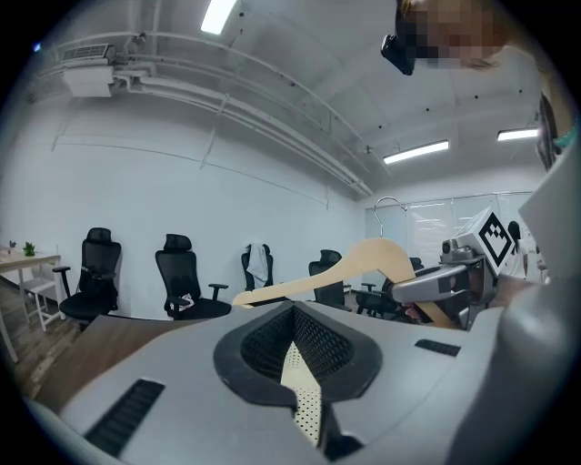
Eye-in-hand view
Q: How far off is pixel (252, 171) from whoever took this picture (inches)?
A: I'd estimate 78 inches.
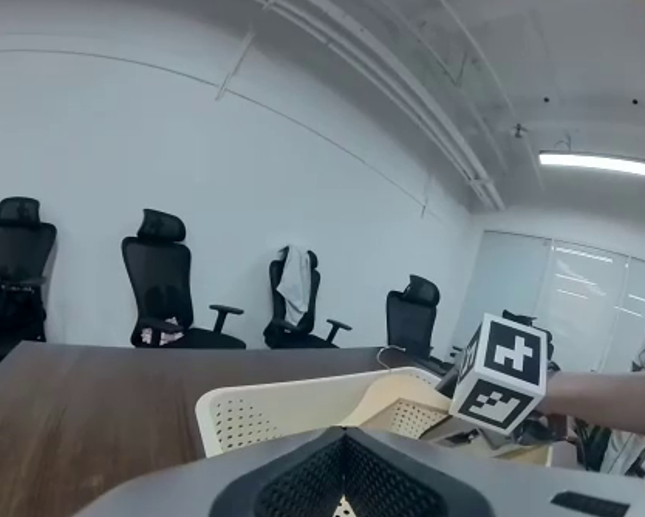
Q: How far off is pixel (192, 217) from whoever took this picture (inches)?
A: I'd estimate 62 inches.
